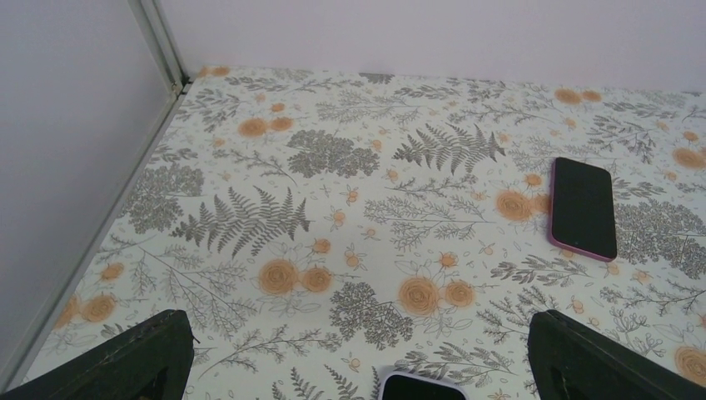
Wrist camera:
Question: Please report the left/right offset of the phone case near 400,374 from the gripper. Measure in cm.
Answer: right 3.6 cm

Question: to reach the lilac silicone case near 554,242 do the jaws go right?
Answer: yes

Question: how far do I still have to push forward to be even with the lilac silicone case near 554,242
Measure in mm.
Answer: 273 mm

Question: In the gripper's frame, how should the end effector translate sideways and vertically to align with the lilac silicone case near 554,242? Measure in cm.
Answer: right 21.8 cm and down 14.1 cm

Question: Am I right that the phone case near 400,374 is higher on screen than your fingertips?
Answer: no

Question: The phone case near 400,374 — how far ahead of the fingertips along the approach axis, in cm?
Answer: 14.6 cm

